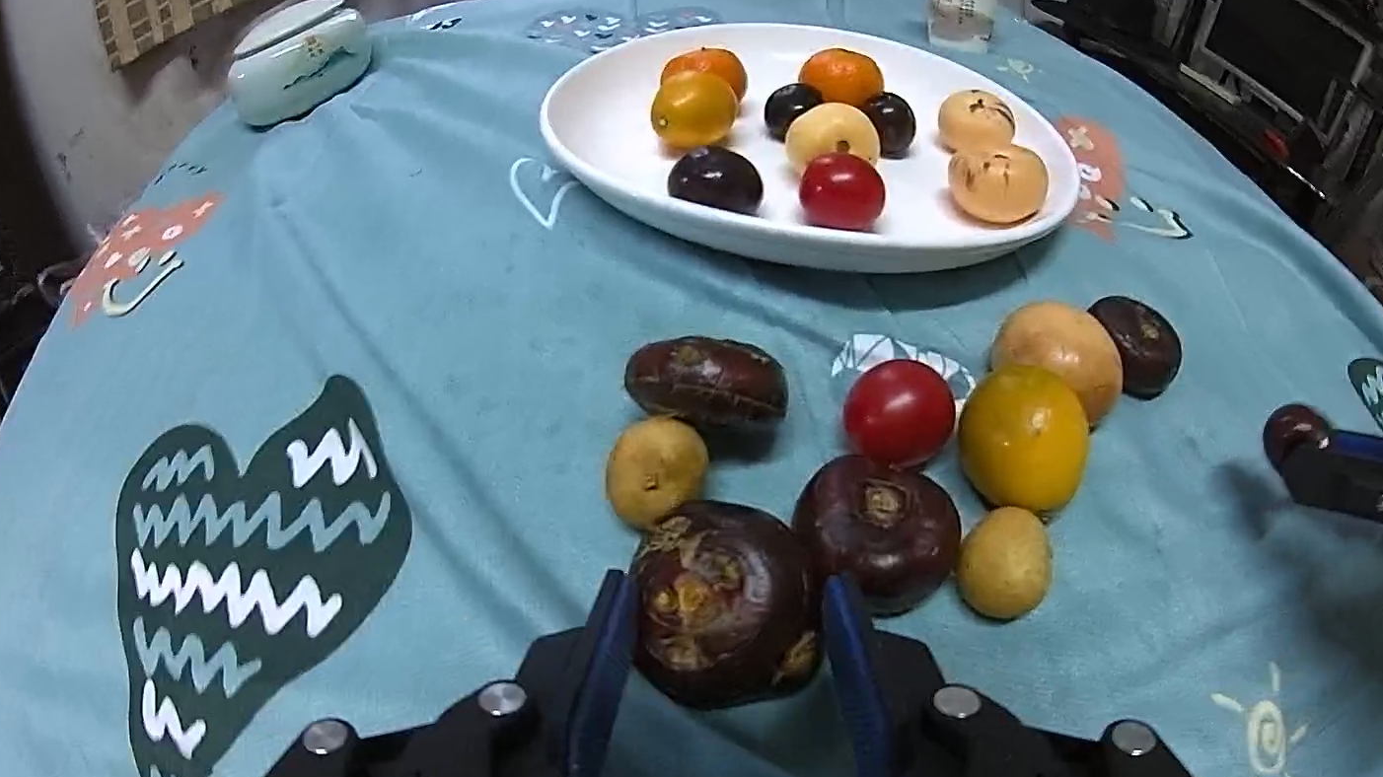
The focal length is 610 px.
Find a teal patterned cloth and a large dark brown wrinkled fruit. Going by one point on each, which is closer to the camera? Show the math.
Teal patterned cloth: pixel (383, 280), depth ≈ 21.6 cm
Large dark brown wrinkled fruit: pixel (725, 630), depth ≈ 11.9 cm
Depths: 11.9 < 21.6
Closer to the camera: large dark brown wrinkled fruit
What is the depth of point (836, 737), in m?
0.124
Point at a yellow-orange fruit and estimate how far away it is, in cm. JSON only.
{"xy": [1024, 438], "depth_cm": 14.2}
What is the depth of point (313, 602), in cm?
13.6
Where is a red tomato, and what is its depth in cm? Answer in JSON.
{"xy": [898, 413], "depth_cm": 15.5}
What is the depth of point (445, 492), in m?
0.153
